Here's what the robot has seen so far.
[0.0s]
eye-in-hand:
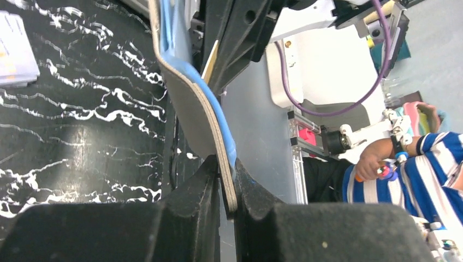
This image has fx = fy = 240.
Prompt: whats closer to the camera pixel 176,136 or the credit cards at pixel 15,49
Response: Closer: the credit cards at pixel 15,49

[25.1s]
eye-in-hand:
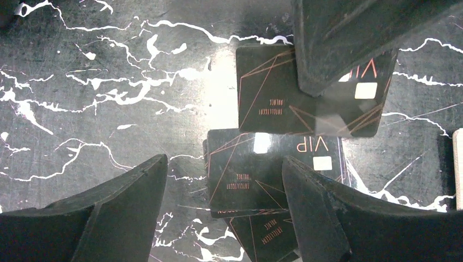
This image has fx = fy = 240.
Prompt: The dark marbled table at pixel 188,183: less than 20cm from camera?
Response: Yes

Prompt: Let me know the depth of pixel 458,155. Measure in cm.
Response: The depth is 14.6cm.

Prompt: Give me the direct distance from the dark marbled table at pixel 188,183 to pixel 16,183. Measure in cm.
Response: Close to 13.3cm.

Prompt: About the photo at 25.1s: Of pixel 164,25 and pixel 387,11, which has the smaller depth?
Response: I'd say pixel 387,11.

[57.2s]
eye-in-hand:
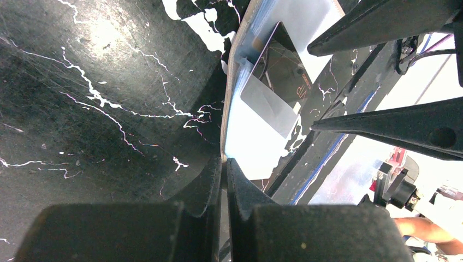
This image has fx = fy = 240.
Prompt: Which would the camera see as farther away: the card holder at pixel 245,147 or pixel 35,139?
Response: The card holder at pixel 245,147, it's more distant.

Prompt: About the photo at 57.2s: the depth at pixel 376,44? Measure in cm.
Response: Pixel 376,44 sits about 14.9cm away.

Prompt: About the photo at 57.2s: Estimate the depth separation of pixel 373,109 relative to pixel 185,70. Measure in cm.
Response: Pixel 373,109 is farther by 26.3cm.

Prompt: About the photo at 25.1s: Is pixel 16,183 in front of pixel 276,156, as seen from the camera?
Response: No

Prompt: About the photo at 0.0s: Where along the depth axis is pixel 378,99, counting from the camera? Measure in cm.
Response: It's about 216.7cm away.

